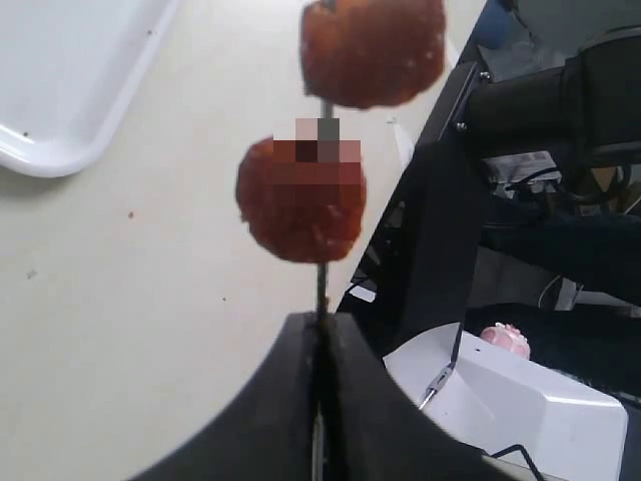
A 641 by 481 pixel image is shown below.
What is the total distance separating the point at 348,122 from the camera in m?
0.39

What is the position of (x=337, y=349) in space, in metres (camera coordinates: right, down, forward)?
(0.004, 0.026, 0.096)

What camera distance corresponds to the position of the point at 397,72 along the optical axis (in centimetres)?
9.6

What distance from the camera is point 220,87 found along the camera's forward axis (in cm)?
30.7

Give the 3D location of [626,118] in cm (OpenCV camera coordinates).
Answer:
(22.7, -7.3, 36.7)

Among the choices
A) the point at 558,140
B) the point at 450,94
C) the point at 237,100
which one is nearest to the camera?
the point at 237,100

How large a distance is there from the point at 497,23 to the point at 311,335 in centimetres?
151.5

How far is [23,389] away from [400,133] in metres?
0.33

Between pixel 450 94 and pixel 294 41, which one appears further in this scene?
pixel 450 94

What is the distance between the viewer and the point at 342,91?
0.10 meters

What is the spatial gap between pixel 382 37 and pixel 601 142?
0.35 metres

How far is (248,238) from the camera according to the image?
31.7 centimetres

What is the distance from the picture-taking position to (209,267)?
29.7 centimetres

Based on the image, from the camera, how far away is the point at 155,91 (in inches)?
10.94

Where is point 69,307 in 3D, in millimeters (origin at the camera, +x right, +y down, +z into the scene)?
(-122, 44, 243)

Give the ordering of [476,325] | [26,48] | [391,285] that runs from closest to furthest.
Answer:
[26,48]
[391,285]
[476,325]

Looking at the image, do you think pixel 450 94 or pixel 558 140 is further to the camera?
pixel 450 94

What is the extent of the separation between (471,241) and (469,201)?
51 mm

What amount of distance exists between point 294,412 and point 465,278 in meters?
0.50

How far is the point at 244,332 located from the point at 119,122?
0.14m

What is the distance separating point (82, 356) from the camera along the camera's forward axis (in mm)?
246

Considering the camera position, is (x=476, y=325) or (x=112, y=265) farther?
(x=476, y=325)

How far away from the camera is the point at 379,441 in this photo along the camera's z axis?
0.221ft
